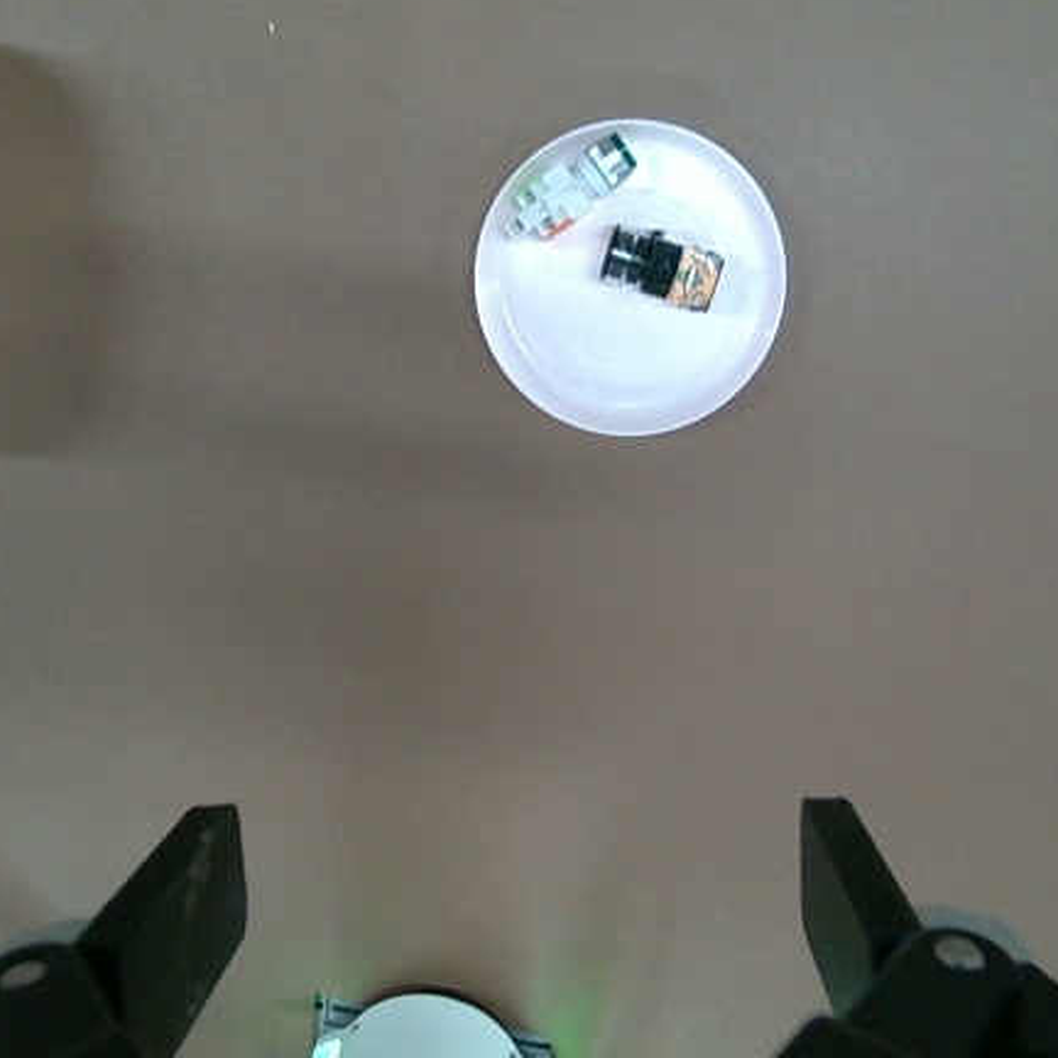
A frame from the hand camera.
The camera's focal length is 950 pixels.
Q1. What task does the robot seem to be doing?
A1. It seems to be picking up small parts from a plate or placing them on it.

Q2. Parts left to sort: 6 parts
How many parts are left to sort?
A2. 6 parts

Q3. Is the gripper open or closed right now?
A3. The gripper is open, with its two fingers spread wide apart.

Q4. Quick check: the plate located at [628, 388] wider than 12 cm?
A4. Yes.

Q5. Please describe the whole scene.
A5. A round white plate sits on a plain brownish surface, holding two small parts, one mostly white and grey and the other black with an orange-patterned end. Two dark gripper fingers reach in from the lower corners, and a rounded pale object shows at the bottom edge between them.

